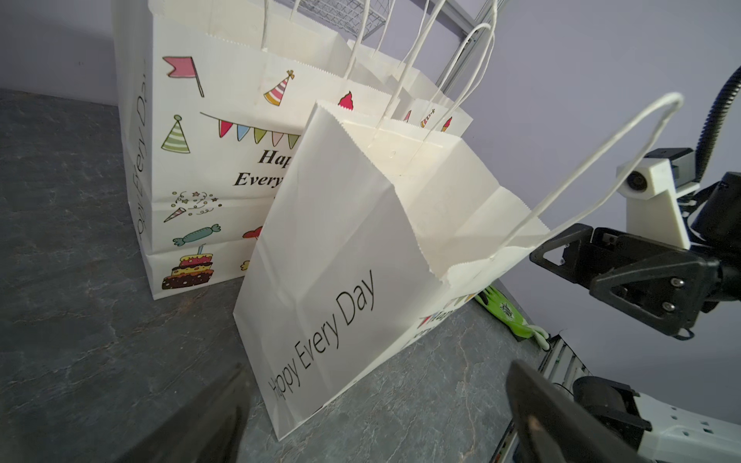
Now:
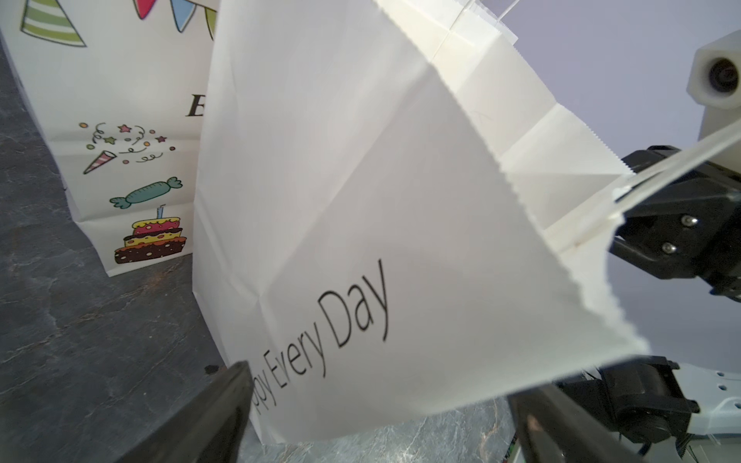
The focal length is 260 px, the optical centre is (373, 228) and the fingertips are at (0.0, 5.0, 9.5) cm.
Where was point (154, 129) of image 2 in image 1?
[212, 193]
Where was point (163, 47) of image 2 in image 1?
[228, 149]
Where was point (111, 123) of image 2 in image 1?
[189, 191]
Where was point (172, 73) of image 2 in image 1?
[229, 162]
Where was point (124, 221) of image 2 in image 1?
[177, 255]
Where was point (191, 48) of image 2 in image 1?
[243, 149]
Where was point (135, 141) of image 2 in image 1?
[199, 201]
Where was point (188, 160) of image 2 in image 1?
[229, 213]
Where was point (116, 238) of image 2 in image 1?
[168, 268]
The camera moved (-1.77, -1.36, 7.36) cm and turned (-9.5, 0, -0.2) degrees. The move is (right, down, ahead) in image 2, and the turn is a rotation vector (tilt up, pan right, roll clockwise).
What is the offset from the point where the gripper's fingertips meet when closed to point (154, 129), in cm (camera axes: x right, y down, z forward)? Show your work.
In image 1: (212, 193)
Lens distortion: small
Without the rotation = (212, 193) rotated by (9.5, 0, 0.2) degrees = (206, 147)
Shift in x = 206 - 154 = 52 px
Pixels from centre = 206 - 373 = -167 px
Depth = (focal length * move right - pixels from centre * move ahead) / shift = (260 * (-1.77) - (-167) * 7.36) / 52 = (-460.2 - (-1229.12)) / 52 = 768.92 / 52 = 14.8 cm
Right of the camera ~ -12.5 cm
Down from the camera ~ -5.3 cm
From the fingertips = (right, down, depth) - fingertips = (-12.5, -5.3, 14.8) - (0.0, 5.0, 9.5) = (-12.5, -10.3, 5.3) cm
Would the fingertips close on that exact spot? no
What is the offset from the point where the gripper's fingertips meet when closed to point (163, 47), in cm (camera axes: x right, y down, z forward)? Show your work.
In image 1: (228, 149)
Lens distortion: small
Without the rotation = (228, 149) rotated by (9.5, 0, 0.2) degrees = (218, 98)
Shift in x = 218 - 163 = 55 px
Pixels from centre = 218 - 373 = -155 px
Depth = (focal length * move right - pixels from centre * move ahead) / shift = (260 * (-1.77) - (-155) * 7.36) / 55 = (-460.2 - (-1140.8)) / 55 = 680.6 / 55 = 12.4 cm
Right of the camera ~ -10.1 cm
Down from the camera ~ -8.1 cm
From the fingertips = (right, down, depth) - fingertips = (-10.1, -8.1, 12.4) - (0.0, 5.0, 9.5) = (-10.1, -13.1, 2.9) cm
Would the fingertips close on that exact spot? no
